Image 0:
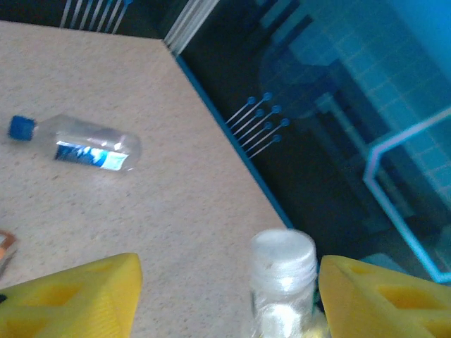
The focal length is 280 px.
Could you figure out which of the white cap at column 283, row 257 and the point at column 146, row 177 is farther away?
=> The point at column 146, row 177.
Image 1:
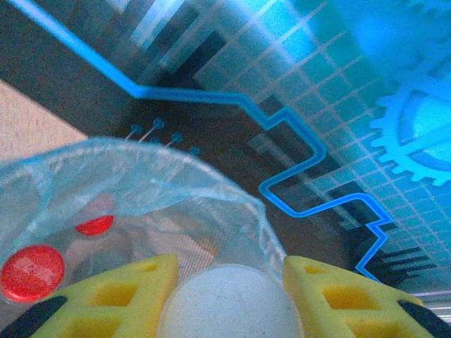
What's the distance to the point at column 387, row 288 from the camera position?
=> 6.6 centimeters.
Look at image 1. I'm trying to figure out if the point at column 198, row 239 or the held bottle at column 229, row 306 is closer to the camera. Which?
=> The held bottle at column 229, row 306.
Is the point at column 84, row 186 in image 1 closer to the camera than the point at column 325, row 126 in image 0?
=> Yep.
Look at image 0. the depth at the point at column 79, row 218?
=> 36.6 centimeters.
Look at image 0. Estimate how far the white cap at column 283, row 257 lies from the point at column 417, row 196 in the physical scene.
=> 49.2 centimeters.
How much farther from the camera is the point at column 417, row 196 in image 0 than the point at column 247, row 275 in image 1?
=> 44.2 centimeters.
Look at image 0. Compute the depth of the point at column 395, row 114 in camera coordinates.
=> 50.0 centimeters.
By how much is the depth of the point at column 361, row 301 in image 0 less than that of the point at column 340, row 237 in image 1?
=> 52.2 centimeters.
